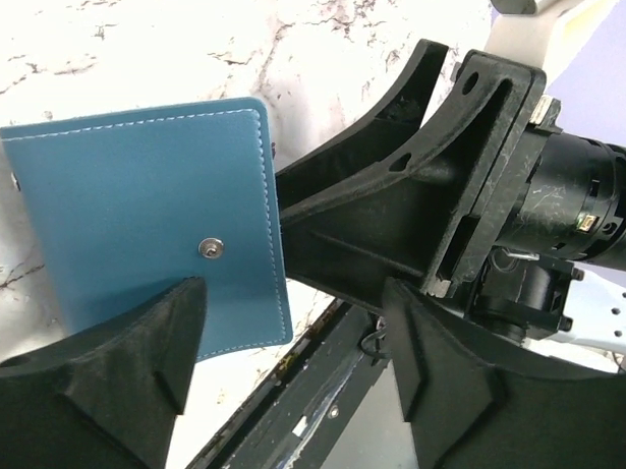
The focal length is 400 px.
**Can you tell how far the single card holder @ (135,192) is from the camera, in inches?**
4.8 in

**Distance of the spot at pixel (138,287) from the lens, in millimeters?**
134 mm

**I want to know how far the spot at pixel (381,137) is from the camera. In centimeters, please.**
19.6 cm

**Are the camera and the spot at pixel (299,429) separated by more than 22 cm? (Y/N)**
Y

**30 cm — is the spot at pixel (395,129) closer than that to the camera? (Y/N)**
Y

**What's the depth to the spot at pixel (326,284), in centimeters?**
16.7 cm

